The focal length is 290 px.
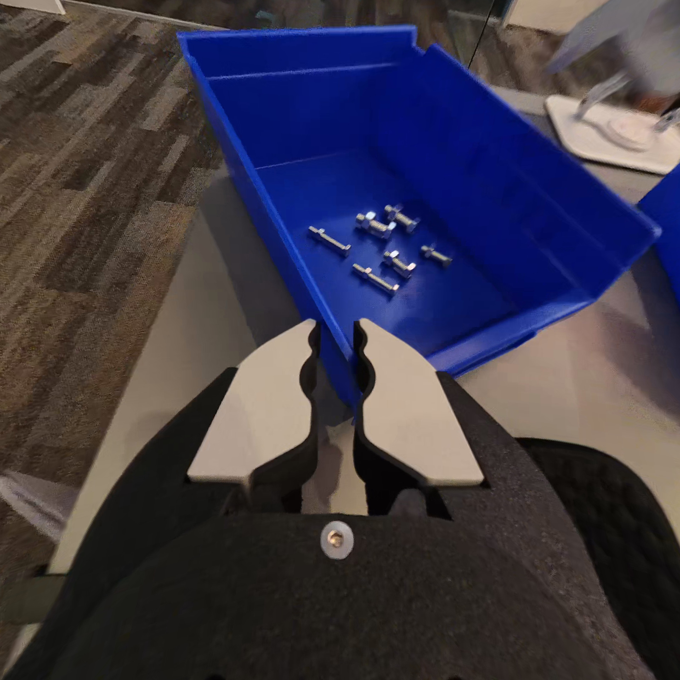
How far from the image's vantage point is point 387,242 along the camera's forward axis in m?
0.274

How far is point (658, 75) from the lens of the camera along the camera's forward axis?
0.504 feet

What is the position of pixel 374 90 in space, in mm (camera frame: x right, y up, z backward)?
(35, 252, -289)

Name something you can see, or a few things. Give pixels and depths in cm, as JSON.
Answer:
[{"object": "blue bin", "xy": [515, 154], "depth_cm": 22.2}]

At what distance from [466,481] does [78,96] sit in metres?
2.412

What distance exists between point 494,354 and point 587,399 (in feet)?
0.303

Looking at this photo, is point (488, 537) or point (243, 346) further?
point (243, 346)

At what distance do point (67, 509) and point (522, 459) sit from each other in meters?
0.466

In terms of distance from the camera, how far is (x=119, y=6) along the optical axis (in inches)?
80.32

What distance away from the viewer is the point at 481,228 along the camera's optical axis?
264 millimetres

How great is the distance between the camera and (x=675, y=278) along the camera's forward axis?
0.295 metres

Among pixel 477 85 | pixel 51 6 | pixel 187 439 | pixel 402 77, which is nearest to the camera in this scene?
pixel 187 439

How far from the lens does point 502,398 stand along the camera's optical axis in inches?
8.74

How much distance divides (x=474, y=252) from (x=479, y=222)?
28mm

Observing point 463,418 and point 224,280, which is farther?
point 224,280

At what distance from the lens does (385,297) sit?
24.6 centimetres

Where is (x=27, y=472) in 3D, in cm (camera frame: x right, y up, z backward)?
(-82.8, -35.2, -75.5)

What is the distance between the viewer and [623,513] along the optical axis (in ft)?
0.574
